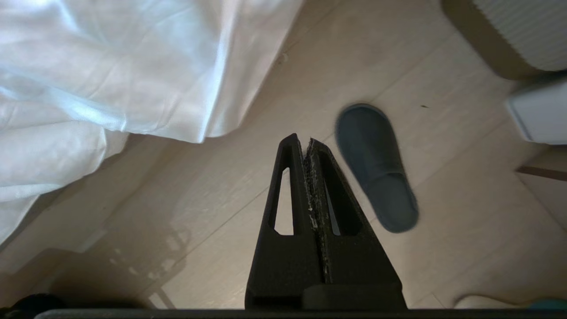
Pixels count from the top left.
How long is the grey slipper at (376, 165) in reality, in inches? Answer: It's 11.5 in long.
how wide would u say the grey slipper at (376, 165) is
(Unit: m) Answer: Around 0.099 m across.
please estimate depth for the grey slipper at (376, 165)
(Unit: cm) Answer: Around 56.2 cm.
